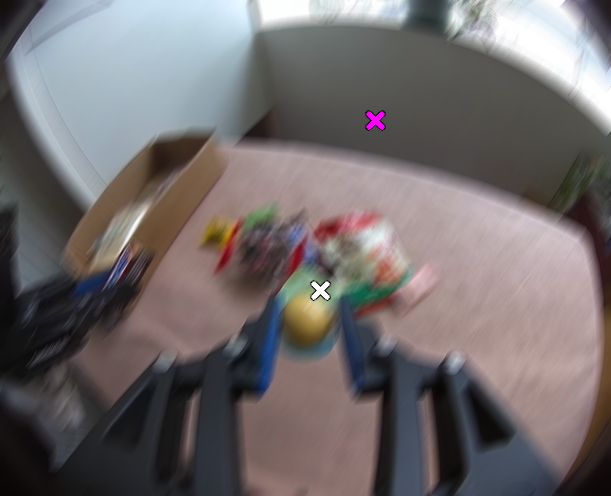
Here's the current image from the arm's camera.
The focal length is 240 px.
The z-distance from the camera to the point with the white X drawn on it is 13 centimeters.
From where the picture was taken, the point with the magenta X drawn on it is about 63 centimeters away.
